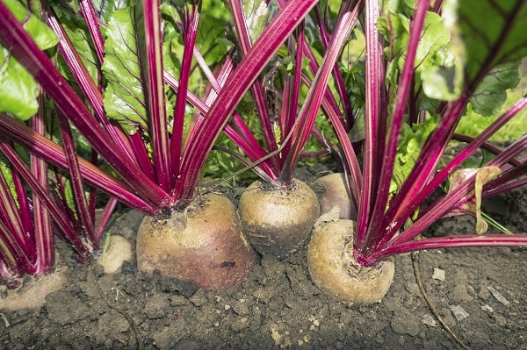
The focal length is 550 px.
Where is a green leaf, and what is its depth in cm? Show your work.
Location: (124, 73)
Edge pixels: (119, 10), (128, 132)
Size in the image = √((128 − 119)² + (132 − 10)²) = 122 px
Physical size ≈ 9.6 cm
Distance from the camera = focal length × physical size / size in the image = 550 × 9.6 / 122 = 43.3 cm
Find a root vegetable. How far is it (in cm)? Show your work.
Location: (197, 245)
Edge pixels: (137, 243), (249, 246)
Size in the image = √((249 − 137)² + (246 − 243)²) = 112 px
Physical size ≈ 9.4 cm
Distance from the camera = focal length × physical size / size in the image = 550 × 9.4 / 112 = 46.2 cm
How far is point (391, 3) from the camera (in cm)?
41.1
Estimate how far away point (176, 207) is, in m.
0.459
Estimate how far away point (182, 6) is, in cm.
43.2
